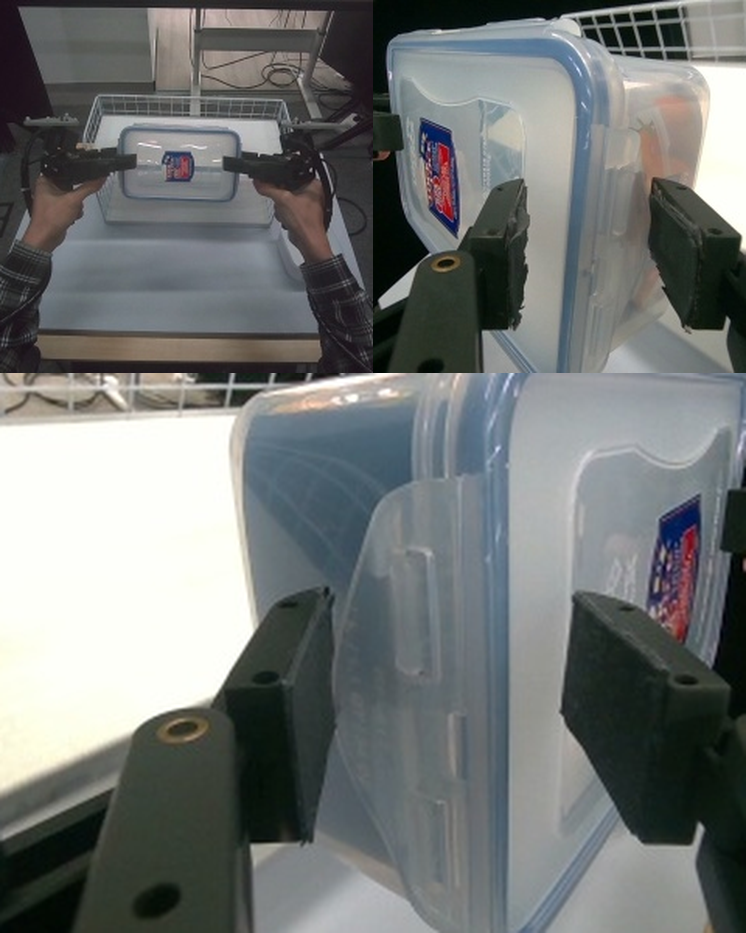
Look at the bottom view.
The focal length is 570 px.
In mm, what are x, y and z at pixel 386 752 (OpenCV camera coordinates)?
(4, 24, 142)

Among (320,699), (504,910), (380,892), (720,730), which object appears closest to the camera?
(720,730)

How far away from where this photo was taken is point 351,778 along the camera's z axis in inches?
6.24

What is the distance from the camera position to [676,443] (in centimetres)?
18.9

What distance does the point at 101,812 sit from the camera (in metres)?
0.076

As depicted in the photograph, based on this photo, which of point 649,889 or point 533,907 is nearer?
point 533,907

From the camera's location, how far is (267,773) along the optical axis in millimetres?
85

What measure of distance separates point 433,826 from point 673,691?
0.252 feet

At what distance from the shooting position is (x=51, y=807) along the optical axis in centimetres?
31.9

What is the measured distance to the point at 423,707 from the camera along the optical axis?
12.6 centimetres

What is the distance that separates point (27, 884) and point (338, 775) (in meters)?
0.099

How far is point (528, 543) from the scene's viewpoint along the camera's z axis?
127mm

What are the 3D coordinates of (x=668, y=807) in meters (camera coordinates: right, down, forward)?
(0.045, 0.023, 0.084)

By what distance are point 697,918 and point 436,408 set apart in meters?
0.489

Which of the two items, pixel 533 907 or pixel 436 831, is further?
pixel 533 907

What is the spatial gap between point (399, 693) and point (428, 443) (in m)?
0.055

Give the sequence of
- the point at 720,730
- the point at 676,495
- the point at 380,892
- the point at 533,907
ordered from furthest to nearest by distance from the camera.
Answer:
1. the point at 380,892
2. the point at 676,495
3. the point at 533,907
4. the point at 720,730

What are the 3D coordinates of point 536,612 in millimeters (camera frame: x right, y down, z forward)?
(40, -10, 137)

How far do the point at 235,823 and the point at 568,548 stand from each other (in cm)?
11.9

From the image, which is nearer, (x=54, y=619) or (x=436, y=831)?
(x=436, y=831)

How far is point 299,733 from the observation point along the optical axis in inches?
3.39

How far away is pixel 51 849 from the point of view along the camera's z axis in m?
0.072
